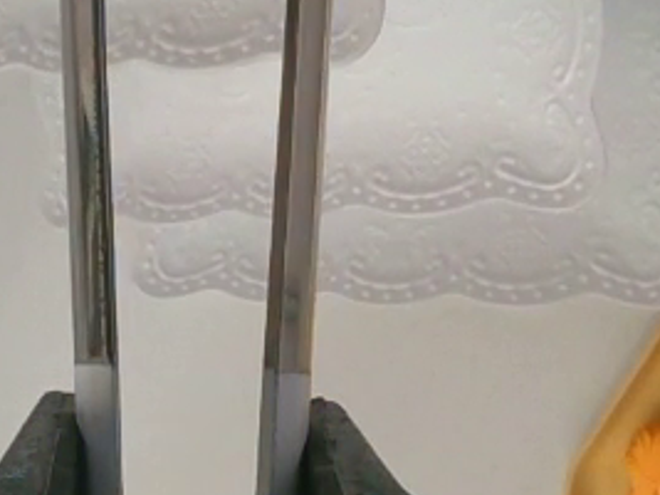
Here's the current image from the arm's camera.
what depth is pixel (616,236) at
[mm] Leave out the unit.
441
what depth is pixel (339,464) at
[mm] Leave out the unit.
113
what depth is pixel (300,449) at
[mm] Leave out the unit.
122
